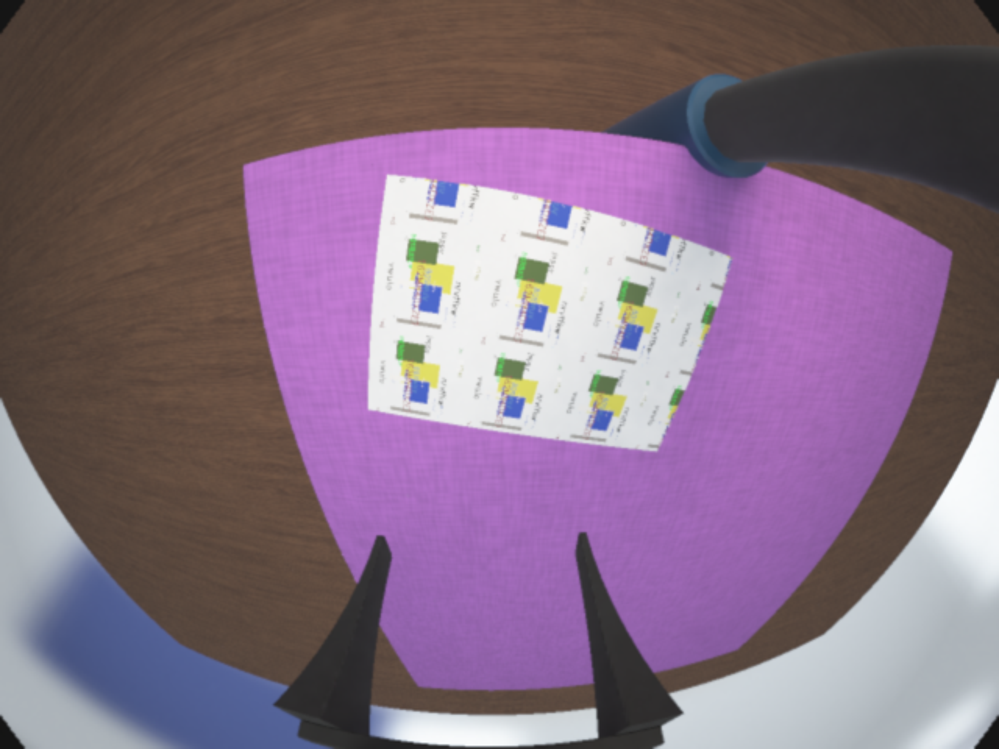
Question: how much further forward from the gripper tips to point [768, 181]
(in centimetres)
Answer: Around 21.1 centimetres to go.

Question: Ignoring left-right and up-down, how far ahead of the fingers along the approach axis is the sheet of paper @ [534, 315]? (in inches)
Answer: 8.2 inches.

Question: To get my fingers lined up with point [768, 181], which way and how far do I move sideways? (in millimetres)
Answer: From here, 249 millimetres to the right.

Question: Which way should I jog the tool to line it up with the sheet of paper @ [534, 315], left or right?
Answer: From what I can see, right.

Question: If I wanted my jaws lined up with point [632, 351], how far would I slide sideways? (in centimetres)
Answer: I'd say 12.7 centimetres to the right.

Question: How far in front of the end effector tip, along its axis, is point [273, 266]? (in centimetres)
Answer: About 20.9 centimetres.

